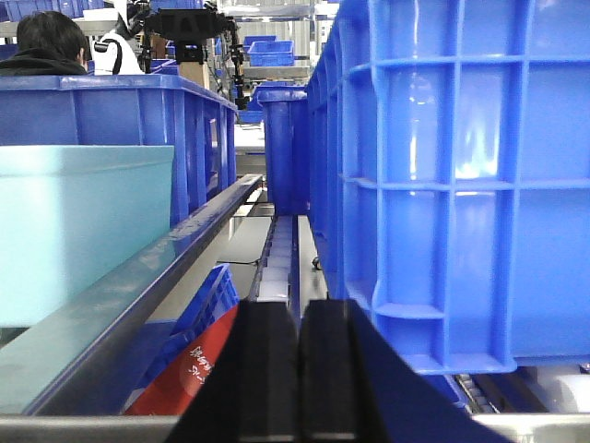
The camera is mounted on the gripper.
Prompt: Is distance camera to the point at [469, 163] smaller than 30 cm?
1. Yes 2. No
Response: 1

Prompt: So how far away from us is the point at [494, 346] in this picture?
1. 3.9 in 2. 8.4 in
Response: 2

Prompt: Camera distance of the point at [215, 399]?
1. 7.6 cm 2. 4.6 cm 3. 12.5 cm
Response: 1

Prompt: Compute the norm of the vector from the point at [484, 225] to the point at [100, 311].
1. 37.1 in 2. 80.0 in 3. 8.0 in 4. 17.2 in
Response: 3

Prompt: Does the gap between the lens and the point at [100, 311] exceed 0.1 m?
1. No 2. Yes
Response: 2

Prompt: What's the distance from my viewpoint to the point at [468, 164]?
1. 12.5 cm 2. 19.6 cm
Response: 2

